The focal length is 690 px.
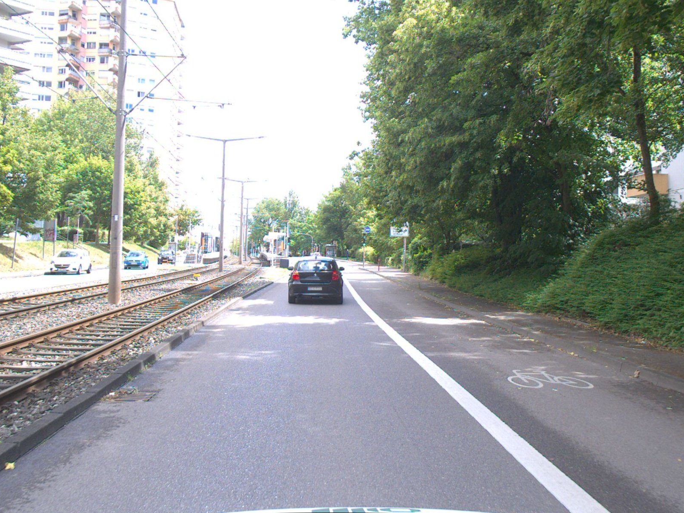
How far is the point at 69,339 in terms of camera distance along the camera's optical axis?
12.6m

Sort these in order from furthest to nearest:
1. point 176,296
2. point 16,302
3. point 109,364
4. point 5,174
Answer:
point 5,174
point 176,296
point 16,302
point 109,364

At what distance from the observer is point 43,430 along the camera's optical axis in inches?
220

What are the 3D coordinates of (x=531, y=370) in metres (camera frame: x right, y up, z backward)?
(2.60, -1.50, -9.55)

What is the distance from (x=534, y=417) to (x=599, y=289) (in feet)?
30.3

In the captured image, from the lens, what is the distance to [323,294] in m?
20.4

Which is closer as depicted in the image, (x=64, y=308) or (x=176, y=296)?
(x=64, y=308)

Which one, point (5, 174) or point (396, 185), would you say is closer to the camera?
point (396, 185)

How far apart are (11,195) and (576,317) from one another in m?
33.0

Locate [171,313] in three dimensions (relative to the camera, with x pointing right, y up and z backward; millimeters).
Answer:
(-4553, -1437, -18373)

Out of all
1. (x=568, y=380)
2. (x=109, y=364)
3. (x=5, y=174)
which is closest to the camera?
(x=568, y=380)

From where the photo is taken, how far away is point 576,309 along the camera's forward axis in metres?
16.0

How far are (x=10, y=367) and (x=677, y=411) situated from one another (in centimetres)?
831

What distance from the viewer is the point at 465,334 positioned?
543 inches

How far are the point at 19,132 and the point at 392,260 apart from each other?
4079 centimetres

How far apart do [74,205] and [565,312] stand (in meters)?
67.7

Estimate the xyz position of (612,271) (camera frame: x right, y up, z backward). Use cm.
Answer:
(570, -30, -1466)

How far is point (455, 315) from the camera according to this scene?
18114 mm

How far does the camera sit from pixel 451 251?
124 ft

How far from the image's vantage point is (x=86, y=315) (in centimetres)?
1662

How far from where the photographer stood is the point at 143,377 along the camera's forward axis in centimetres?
850

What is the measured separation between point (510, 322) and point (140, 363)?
347 inches

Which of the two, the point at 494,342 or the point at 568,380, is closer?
the point at 568,380
